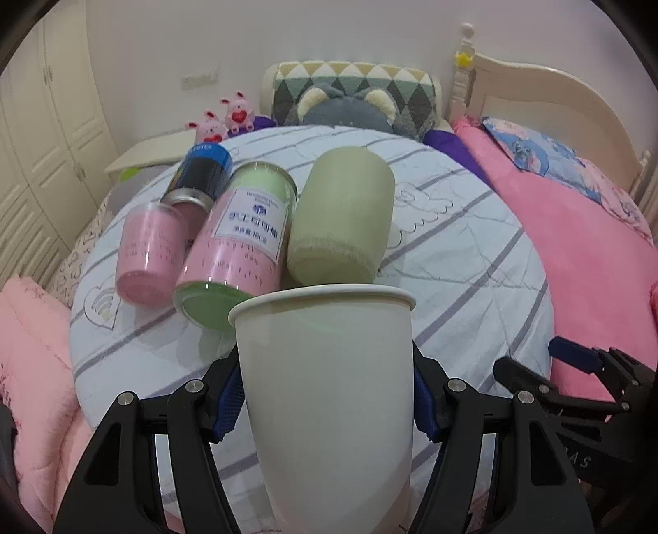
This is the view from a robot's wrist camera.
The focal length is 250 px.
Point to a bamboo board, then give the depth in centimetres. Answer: I can't see the bamboo board here.
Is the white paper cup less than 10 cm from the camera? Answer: yep
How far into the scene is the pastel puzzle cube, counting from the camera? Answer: The camera can't see the pastel puzzle cube from here.
